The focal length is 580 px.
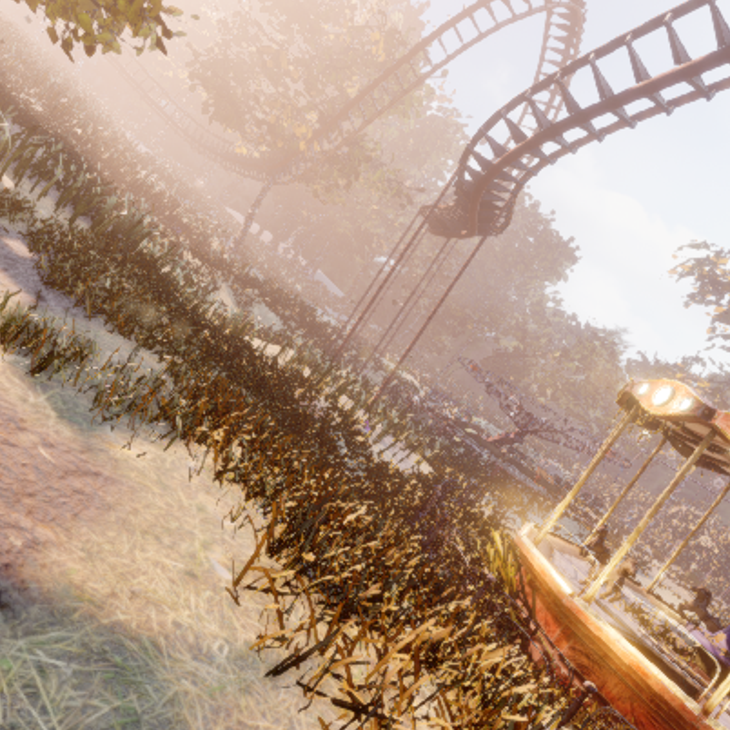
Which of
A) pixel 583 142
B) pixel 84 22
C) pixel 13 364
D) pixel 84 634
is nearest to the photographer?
pixel 84 634

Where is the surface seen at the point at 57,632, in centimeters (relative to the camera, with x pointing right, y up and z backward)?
(-150, -129, -268)

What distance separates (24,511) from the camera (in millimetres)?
3257

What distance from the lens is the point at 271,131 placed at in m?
35.4

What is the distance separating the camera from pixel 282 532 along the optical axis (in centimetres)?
485

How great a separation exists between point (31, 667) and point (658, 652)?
10539 mm

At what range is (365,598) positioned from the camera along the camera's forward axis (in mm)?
5052

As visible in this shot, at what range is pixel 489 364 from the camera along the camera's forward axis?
76608 mm

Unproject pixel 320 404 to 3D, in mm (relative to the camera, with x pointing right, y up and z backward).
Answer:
(-1226, -956, -14718)

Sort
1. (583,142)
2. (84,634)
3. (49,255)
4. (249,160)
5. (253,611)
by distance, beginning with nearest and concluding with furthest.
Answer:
(84,634)
(253,611)
(49,255)
(583,142)
(249,160)

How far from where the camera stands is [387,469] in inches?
616

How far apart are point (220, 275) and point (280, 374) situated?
14148 mm

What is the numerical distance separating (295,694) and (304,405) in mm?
10492

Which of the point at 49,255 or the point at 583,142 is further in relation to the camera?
the point at 583,142

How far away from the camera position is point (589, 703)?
942 centimetres

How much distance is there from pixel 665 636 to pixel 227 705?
35.0 feet

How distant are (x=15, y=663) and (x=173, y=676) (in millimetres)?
816

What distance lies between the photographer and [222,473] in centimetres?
530

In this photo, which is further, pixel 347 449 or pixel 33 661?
pixel 347 449

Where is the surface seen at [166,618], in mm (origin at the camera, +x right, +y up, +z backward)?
(-1163, -1454, -3277)

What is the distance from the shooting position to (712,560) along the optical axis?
162 feet

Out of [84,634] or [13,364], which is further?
[13,364]

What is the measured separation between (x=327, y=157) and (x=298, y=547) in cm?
3400
